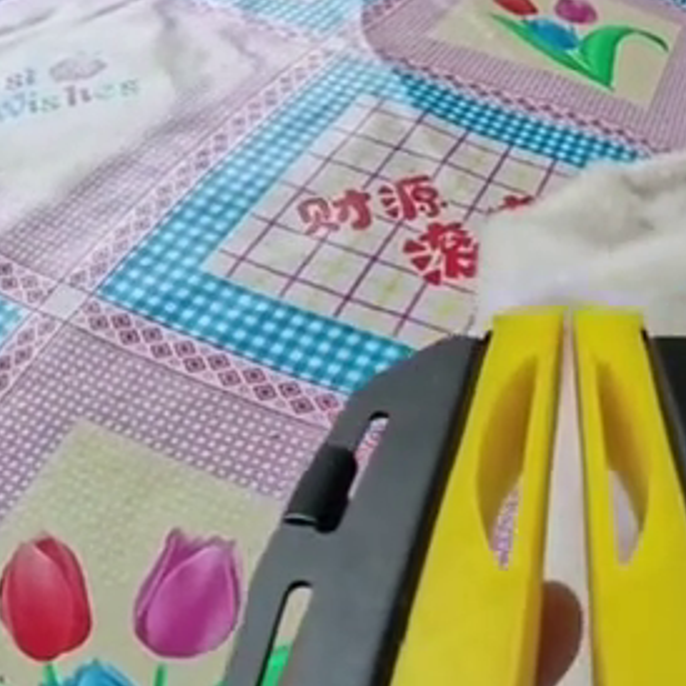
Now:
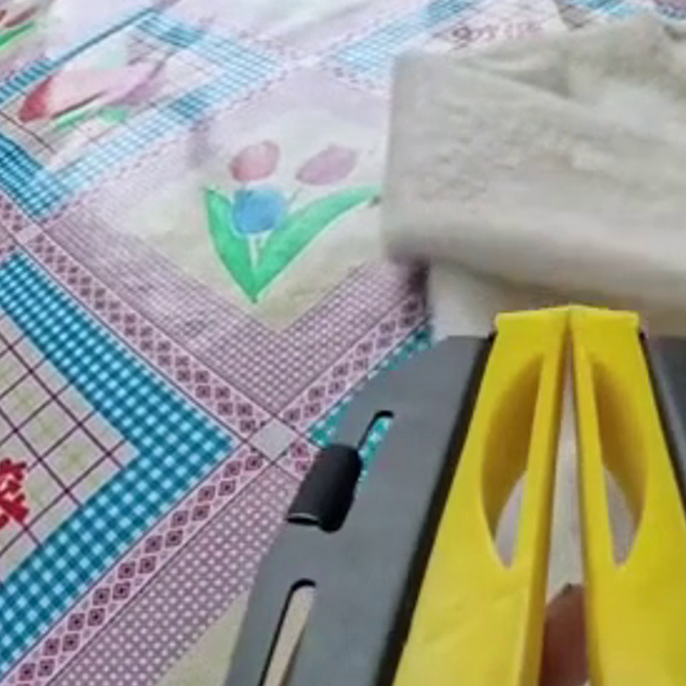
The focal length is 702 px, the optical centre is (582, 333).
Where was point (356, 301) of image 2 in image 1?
out of view
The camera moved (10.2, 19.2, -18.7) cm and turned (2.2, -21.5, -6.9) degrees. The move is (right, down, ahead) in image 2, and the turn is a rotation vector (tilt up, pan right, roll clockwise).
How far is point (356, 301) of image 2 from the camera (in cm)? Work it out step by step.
Same point in image 1: out of view, so can't triangulate
Estimated depth ≈ 35.6 cm
